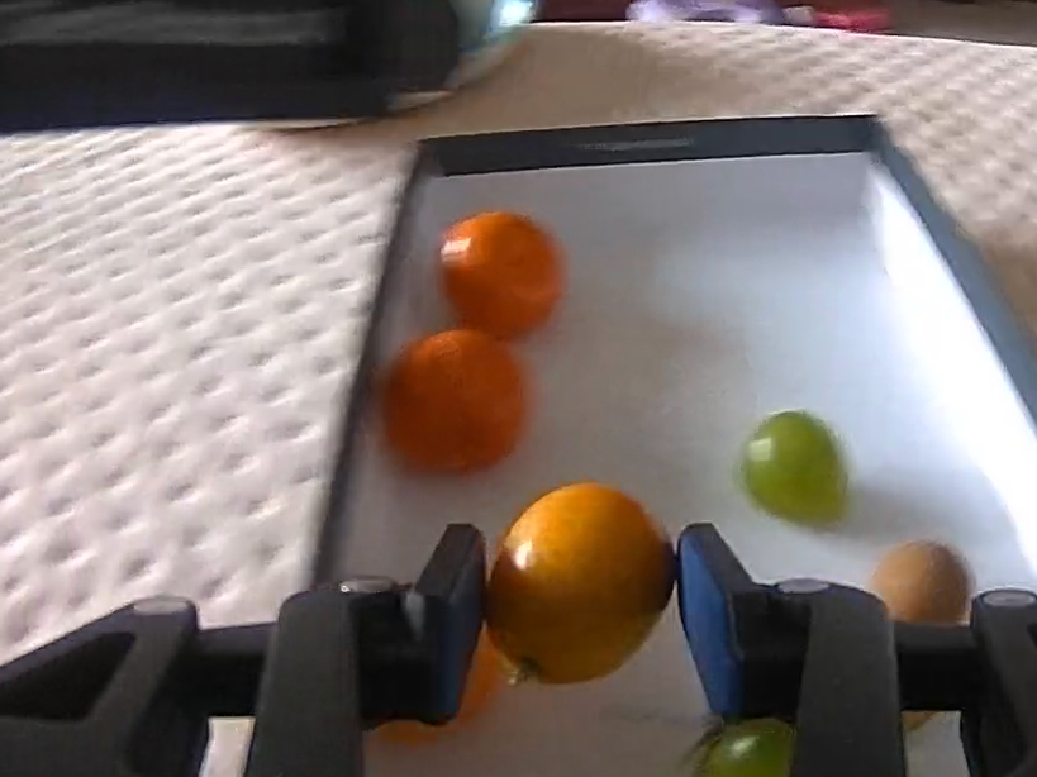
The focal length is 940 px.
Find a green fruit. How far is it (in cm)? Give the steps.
Position in the image: (795, 472)
Edges: (794, 411), (794, 520)
Size in pixels = 520 - 411 = 109 px
Physical size ~ 2.8 cm
Depth = focal length * physical size / size in pixels = 940 * 2.8 / 109 = 24.1 cm
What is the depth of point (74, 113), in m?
0.078
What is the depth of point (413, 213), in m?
0.314
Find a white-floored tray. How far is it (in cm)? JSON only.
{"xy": [752, 272], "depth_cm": 32.6}
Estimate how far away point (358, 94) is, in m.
0.103
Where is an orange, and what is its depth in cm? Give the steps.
Position in the image: (584, 568)
Edges: (521, 668), (633, 500)
Size in pixels = sqrt((633 - 521)**2 + (668 - 500)**2) = 202 px
Physical size ~ 2.9 cm
Depth = focal length * physical size / size in pixels = 940 * 2.9 / 202 = 13.5 cm
